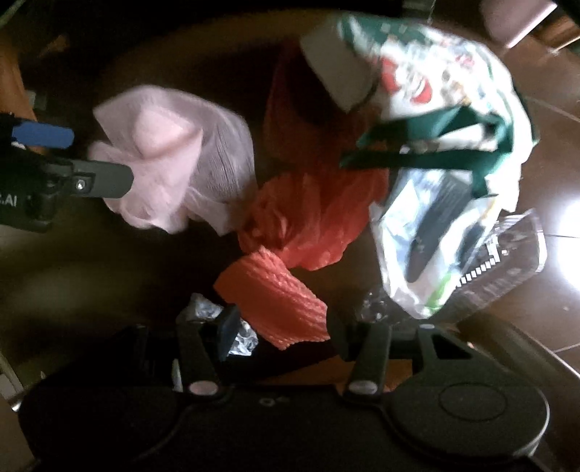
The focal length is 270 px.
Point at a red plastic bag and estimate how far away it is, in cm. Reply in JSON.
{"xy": [305, 215], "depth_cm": 17.7}
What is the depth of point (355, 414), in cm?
4.8
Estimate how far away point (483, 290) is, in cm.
18.2
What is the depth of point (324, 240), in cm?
18.7
